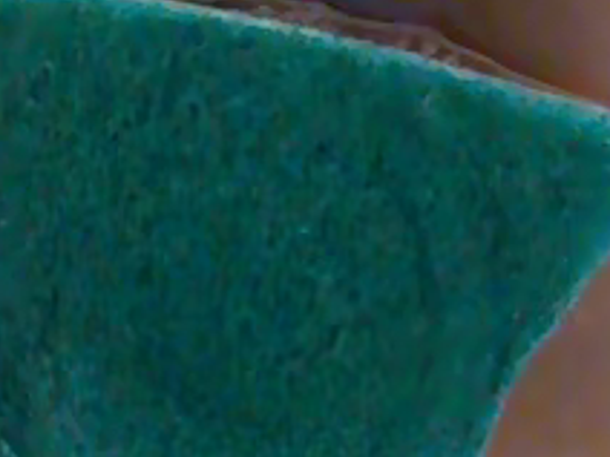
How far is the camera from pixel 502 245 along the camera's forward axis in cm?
8.6

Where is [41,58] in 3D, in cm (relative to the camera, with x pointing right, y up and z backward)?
(-2.3, 1.5, -8.0)

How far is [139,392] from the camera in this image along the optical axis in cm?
8.0

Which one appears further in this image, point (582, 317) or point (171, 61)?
point (582, 317)

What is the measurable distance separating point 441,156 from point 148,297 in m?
0.028

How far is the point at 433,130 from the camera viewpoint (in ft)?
0.273

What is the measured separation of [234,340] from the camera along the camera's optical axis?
0.081 m

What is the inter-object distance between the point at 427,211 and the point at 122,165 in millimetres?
27

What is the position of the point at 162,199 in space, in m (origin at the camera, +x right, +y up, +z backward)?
(-0.012, 0.002, -0.080)

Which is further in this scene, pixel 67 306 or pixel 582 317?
pixel 582 317

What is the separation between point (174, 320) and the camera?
80mm

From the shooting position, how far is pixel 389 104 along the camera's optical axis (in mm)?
82

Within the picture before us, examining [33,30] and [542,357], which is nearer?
[33,30]

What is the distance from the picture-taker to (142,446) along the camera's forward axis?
8.0cm

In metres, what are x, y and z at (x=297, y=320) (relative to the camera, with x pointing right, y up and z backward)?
(-0.001, -0.008, -0.081)

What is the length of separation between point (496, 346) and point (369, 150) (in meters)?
0.022

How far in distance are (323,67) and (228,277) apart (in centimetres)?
2.0

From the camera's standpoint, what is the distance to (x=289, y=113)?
81 millimetres

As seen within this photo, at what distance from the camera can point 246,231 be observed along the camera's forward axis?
0.080m

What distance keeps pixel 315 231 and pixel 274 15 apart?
2.9 cm
